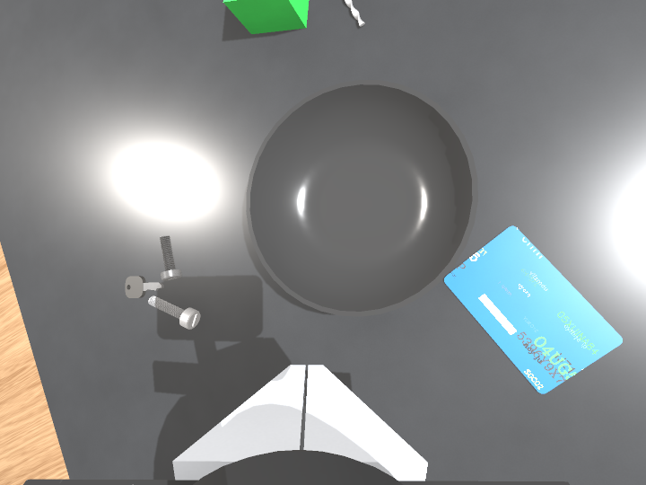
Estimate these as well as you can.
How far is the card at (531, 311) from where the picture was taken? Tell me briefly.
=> Estimated at 22.7 centimetres.
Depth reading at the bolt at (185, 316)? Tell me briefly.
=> 29.0 centimetres, roughly.
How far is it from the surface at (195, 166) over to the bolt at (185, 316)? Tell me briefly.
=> Looks like 12.0 centimetres.
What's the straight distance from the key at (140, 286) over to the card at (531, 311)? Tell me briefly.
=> Roughly 29.0 centimetres.
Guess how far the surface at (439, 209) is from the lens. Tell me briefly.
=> 23.7 centimetres.
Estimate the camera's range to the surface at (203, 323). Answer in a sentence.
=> It's about 30.2 centimetres away.
